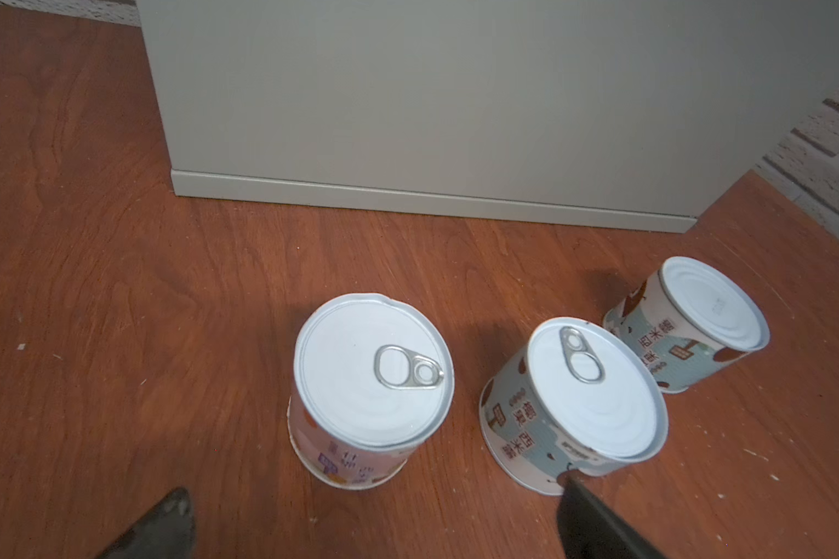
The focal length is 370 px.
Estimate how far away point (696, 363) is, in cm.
25.3
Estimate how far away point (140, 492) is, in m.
0.173
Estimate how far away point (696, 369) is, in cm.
25.6
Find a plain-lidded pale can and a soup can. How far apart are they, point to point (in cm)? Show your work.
Plain-lidded pale can: at (688, 322), depth ~ 24.2 cm
Soup can: at (370, 399), depth ~ 16.1 cm
Difference in the image plane ~ 20.9 cm
Depth difference = 24.2 - 16.1 = 8.1 cm
Straight-line distance = sqrt(difference in the image plane**2 + depth difference**2) = sqrt(20.9**2 + 8.1**2) = 22.4 cm
